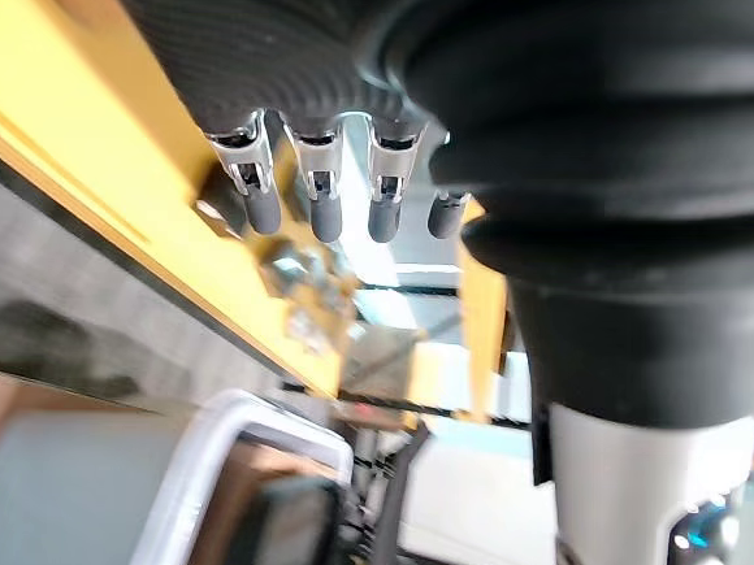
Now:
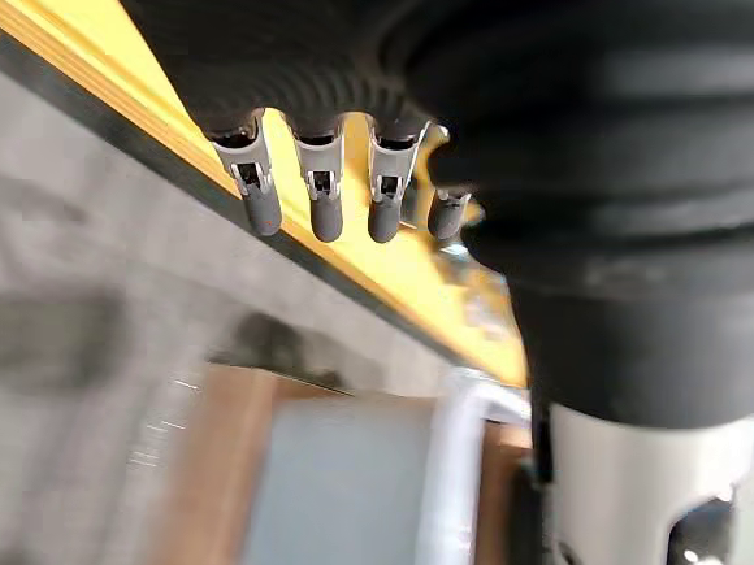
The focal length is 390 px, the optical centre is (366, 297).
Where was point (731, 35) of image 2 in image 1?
on the gripper
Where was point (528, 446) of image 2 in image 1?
[284, 467]
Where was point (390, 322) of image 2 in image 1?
[210, 328]
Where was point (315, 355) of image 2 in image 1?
[104, 357]
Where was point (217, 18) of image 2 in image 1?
on the gripper
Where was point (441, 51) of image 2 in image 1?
on the gripper
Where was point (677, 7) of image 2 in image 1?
on the gripper
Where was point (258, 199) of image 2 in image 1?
on the gripper
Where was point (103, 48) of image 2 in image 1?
out of view
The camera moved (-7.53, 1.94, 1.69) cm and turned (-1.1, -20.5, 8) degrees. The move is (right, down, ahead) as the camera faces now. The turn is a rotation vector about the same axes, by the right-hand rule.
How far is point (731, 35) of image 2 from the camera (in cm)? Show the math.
Same point in image 1: it moves with the camera, so can't triangulate
Depth ≈ 4.0 cm
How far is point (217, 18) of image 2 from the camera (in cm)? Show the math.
Same point in image 1: it moves with the camera, so can't triangulate
Depth ≈ 6.5 cm
